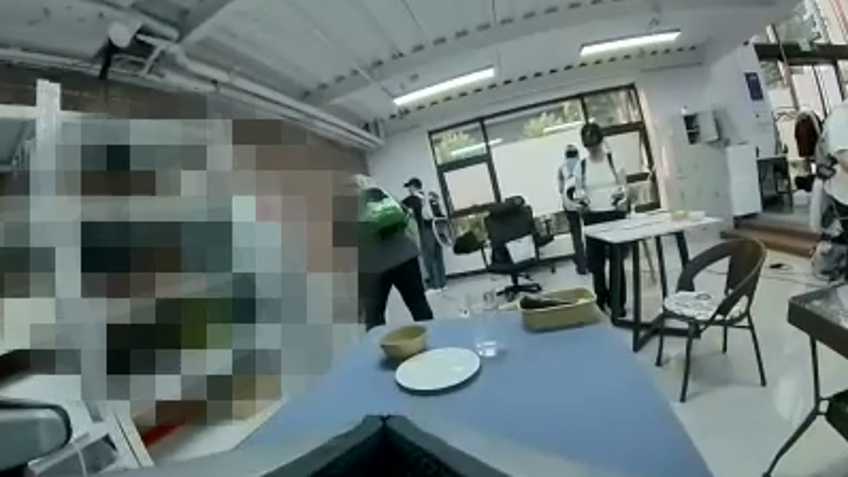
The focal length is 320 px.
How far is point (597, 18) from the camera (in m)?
2.443
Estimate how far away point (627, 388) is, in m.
0.374
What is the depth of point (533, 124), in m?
4.557
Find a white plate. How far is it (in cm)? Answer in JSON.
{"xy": [437, 369], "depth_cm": 58.1}
